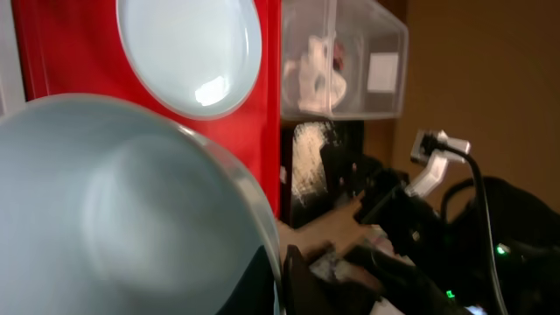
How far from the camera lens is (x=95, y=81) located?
10.23 inches

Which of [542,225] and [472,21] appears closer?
[542,225]

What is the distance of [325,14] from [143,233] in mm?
346

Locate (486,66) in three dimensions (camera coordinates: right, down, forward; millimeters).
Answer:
(522, -235, 714)

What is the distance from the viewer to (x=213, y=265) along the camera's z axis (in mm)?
148

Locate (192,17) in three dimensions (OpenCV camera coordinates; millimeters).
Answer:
(-100, -160, 319)

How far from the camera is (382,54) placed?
0.613 meters

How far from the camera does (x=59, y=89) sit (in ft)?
0.789

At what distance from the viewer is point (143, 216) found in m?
0.148

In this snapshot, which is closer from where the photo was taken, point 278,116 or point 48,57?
point 48,57

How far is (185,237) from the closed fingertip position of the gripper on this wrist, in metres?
0.074

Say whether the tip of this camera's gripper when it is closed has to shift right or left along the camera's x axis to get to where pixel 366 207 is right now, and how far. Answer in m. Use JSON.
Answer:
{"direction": "right", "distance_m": 0.091}

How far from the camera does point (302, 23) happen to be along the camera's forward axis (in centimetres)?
41.0

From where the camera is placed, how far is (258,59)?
38.1 centimetres

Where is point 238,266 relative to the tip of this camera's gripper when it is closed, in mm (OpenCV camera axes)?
(-21, 22, 51)

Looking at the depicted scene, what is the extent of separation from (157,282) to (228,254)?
0.039 m

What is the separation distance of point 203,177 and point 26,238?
0.079 metres

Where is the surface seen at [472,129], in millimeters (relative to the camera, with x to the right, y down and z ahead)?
(516, -79, 754)

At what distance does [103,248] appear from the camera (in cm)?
14.1

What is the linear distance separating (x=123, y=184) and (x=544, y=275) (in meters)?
0.288

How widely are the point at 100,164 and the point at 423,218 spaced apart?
28.0 centimetres

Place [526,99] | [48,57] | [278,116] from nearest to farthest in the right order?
[48,57] < [278,116] < [526,99]

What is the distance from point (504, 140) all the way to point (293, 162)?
589 millimetres

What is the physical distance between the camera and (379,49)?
61.7 centimetres

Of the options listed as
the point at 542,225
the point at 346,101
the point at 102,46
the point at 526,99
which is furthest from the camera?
the point at 526,99

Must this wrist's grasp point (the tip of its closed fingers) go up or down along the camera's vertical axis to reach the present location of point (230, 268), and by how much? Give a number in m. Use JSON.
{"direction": "down", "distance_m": 0.023}

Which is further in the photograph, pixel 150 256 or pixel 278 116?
pixel 278 116
